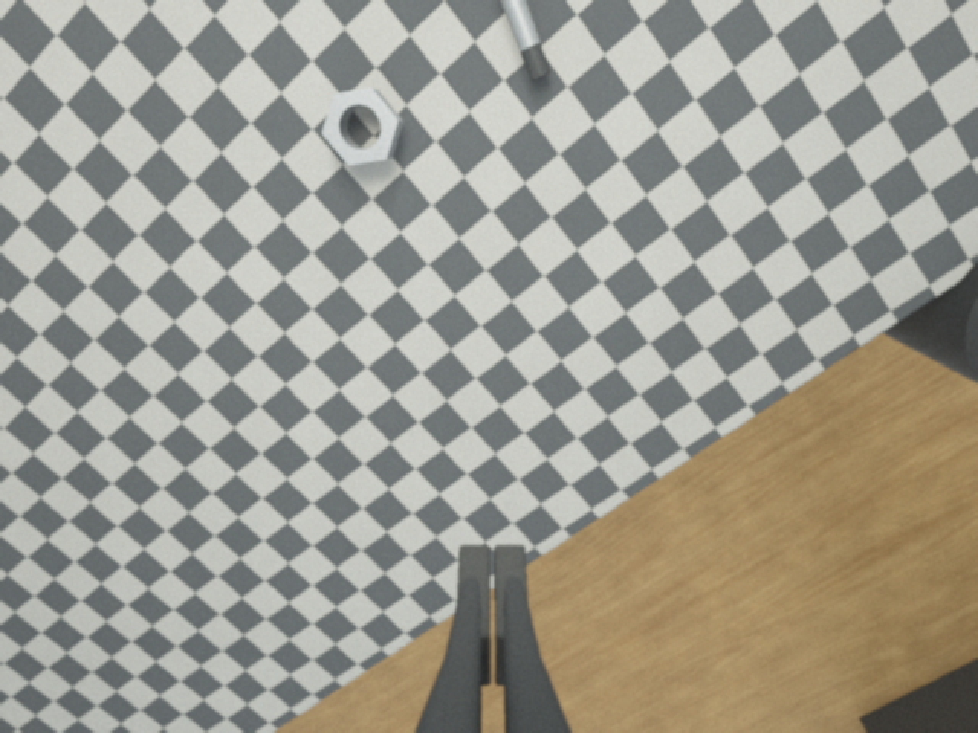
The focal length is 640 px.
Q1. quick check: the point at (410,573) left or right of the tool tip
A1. Left

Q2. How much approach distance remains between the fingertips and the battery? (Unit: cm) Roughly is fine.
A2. 24 cm

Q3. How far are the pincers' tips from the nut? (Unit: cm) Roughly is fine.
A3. 25 cm

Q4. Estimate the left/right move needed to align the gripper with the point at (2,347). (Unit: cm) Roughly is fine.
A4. Left 28 cm

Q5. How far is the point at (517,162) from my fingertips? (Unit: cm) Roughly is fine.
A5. 24 cm

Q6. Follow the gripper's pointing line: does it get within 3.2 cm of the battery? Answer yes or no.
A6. No

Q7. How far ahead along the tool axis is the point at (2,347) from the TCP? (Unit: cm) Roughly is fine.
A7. 22 cm

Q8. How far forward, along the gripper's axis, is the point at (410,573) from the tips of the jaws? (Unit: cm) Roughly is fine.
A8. 17 cm

